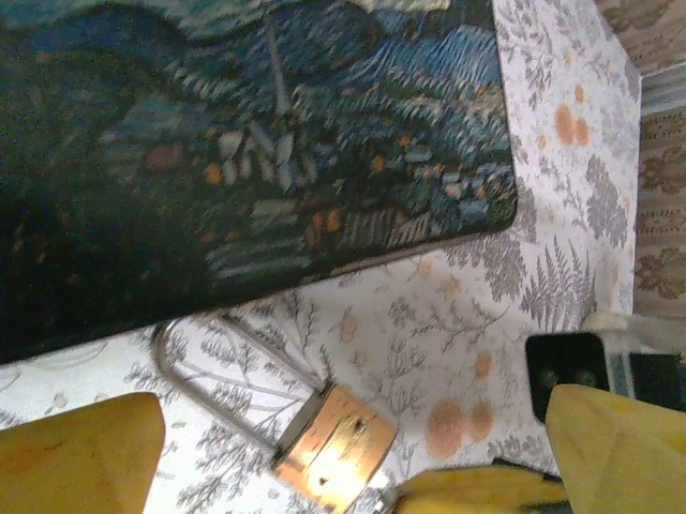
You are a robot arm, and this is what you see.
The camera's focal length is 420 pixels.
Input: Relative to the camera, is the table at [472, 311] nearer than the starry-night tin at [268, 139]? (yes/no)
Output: No
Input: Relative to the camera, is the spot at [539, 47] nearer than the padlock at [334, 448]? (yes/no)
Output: No
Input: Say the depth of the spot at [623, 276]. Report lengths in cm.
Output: About 48.7 cm
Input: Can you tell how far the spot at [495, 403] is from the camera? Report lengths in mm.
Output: About 305 mm
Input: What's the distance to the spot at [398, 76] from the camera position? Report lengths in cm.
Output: About 12.3 cm
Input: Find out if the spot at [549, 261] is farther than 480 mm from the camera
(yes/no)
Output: No
